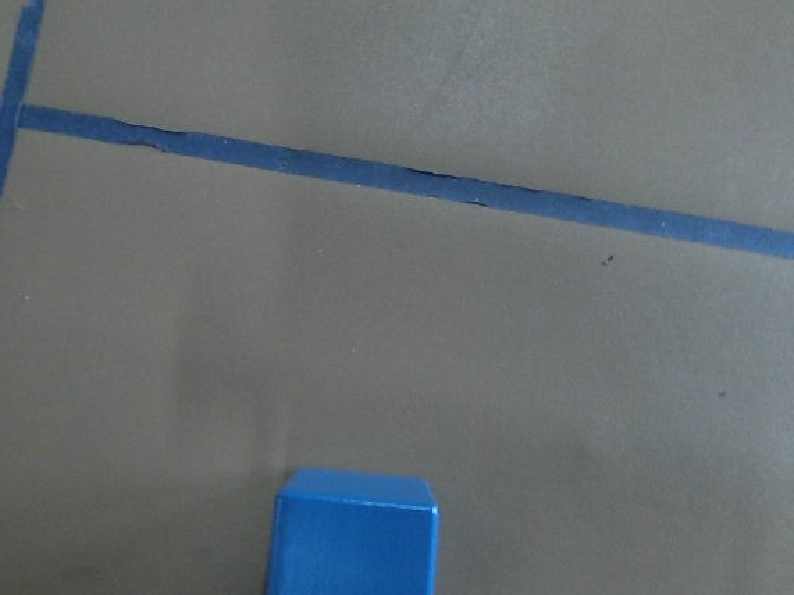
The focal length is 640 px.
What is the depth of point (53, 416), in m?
0.247
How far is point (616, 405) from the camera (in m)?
0.242
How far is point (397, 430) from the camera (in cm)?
24.4
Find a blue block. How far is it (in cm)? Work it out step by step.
Pixel: (353, 534)
Opposite edges: (270, 562), (434, 576)
Size in the image = sqrt((434 - 270)^2 + (576 - 562)^2) = 165 px
True size: about 4.9 cm
Distance from the camera = focal length * true size / size in the image = 640 * 4.9 / 165 = 19.0 cm
